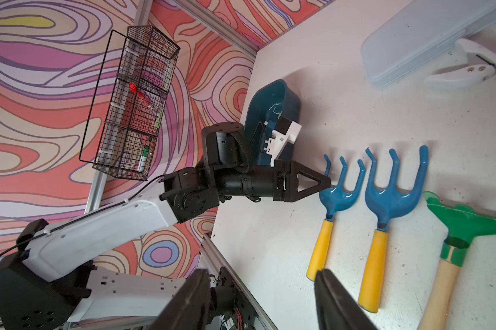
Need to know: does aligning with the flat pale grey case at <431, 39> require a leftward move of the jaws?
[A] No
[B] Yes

A

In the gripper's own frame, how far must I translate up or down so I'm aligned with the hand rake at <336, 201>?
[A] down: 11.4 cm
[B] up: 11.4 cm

A

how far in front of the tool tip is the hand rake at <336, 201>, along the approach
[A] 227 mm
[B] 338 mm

A

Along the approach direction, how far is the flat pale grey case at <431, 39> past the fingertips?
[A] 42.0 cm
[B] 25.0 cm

B

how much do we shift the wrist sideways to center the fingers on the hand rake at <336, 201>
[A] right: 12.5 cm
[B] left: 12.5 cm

A

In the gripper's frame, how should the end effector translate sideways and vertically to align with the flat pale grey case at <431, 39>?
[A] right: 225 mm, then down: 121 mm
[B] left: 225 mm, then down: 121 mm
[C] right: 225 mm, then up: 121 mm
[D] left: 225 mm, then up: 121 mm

C

